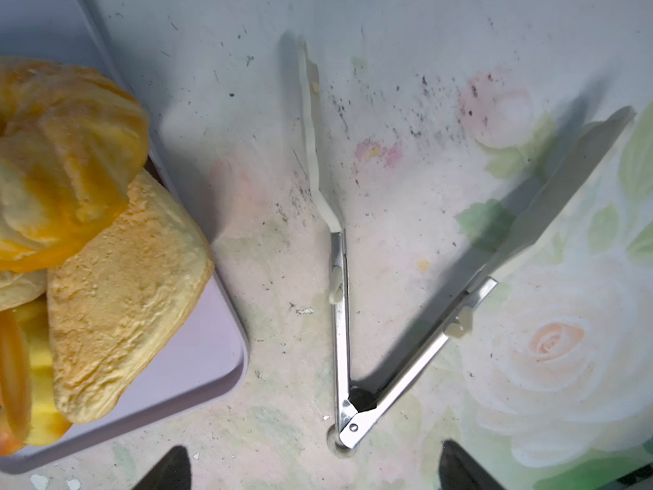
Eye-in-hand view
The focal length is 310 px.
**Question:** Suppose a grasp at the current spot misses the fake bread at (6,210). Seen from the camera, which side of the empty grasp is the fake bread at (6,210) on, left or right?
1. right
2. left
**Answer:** 2

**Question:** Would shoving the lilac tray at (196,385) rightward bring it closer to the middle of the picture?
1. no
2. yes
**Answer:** 2

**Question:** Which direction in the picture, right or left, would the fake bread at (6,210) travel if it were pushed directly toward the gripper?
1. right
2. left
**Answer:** 1

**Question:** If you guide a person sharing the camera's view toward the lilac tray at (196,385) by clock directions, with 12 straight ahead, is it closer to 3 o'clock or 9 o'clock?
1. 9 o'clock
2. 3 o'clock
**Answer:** 1

